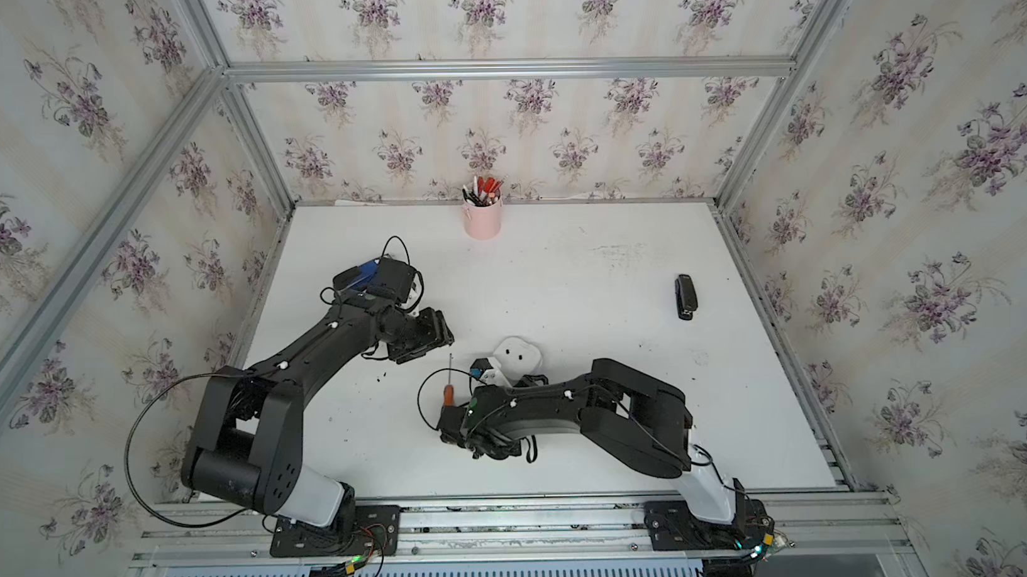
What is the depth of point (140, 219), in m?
0.706
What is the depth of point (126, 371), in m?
0.731
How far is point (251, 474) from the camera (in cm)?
43.4
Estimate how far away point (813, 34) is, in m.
0.908
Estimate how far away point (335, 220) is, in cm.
121.7
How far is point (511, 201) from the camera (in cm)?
127.1
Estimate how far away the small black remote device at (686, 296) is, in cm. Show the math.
Opposite edges: (686, 273), (686, 320)
True size ~ 11.0 cm
Size in the image = 320 - 273 = 47 px
Focal length ~ 460 px
Distance = focal length * true size / size in the image = 460 * 11.0 / 47 = 107.7 cm
